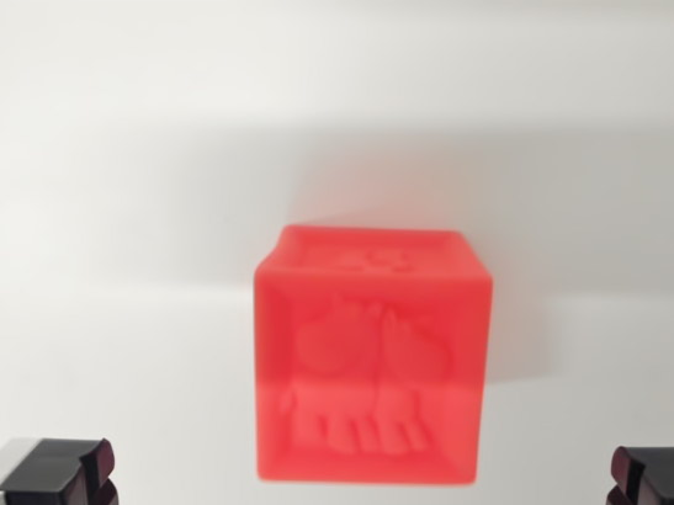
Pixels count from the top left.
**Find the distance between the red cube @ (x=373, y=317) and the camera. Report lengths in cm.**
14.3

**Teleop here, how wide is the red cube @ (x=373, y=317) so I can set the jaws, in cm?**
5.3

